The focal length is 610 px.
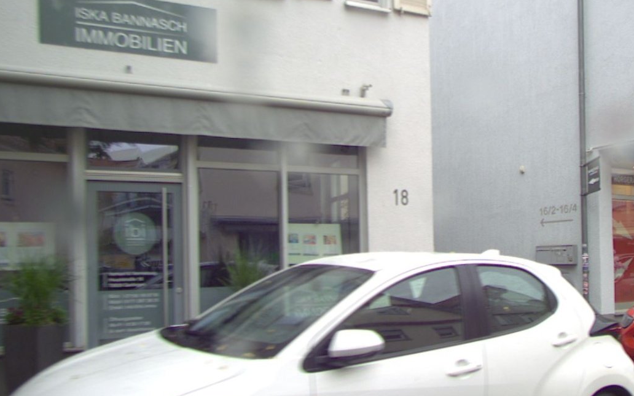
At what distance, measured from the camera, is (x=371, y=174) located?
25.7 feet

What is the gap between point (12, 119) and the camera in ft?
20.7

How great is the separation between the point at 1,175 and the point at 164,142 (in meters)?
5.12

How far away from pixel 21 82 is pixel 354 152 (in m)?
3.92

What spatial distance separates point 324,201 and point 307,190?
2.78ft

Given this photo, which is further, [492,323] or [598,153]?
[598,153]

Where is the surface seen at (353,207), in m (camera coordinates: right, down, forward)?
(0.51, 0.14, 8.30)

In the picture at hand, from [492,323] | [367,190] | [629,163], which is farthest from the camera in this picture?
[629,163]

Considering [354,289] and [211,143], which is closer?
[354,289]

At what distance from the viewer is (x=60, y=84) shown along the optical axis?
21.4 feet

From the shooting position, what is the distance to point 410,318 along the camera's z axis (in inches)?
164

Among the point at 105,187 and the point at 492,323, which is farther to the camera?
the point at 105,187

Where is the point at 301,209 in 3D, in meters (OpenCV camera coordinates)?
(-0.28, 0.24, 12.50)

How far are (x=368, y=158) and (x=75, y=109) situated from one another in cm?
338

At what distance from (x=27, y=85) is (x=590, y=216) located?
8.61 meters

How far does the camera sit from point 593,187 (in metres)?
10.3

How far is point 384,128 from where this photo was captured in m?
7.70

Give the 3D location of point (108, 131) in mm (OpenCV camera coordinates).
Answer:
(-2391, -728, 7425)

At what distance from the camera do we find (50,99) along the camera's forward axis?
21.2 ft

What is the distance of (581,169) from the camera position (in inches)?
416

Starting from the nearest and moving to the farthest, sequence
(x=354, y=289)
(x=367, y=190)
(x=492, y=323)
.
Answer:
(x=354, y=289), (x=492, y=323), (x=367, y=190)

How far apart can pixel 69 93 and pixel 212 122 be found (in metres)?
1.43

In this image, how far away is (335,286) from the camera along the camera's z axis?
3129 millimetres
